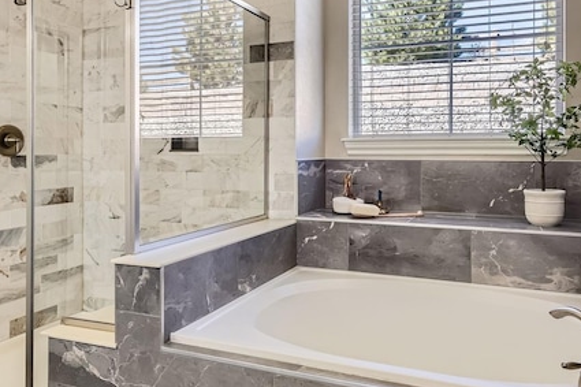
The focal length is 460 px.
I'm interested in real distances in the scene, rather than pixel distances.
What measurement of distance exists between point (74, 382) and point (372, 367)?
1.10 m

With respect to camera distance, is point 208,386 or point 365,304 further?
point 365,304

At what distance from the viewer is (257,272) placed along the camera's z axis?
84.6 inches

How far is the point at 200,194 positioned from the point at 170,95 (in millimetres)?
544

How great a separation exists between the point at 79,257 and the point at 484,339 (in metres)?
2.22

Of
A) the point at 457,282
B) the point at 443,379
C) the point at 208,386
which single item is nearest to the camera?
the point at 443,379

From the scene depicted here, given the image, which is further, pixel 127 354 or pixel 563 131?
pixel 563 131

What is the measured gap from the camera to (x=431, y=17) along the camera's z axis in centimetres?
254

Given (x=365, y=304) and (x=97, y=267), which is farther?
(x=97, y=267)

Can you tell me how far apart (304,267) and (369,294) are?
0.43 m

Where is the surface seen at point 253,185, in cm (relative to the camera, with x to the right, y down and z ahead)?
(-20, -5, 254)

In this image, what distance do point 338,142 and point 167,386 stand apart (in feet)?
5.54

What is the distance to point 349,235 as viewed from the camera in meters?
2.39

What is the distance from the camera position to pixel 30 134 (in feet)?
7.40

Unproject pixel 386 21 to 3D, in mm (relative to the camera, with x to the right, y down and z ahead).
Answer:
(571, -1026, 2652)

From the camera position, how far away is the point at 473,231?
210 cm

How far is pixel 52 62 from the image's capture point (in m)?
2.54

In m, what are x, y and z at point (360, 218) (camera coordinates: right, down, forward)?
(0.38, 0.13, 2.46)

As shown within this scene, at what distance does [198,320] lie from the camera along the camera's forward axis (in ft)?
5.73

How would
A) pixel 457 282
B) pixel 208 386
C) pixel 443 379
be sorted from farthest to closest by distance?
pixel 457 282, pixel 208 386, pixel 443 379

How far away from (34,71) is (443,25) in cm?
215

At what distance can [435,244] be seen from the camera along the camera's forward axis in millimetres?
2186

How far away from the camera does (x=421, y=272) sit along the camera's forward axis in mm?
2226
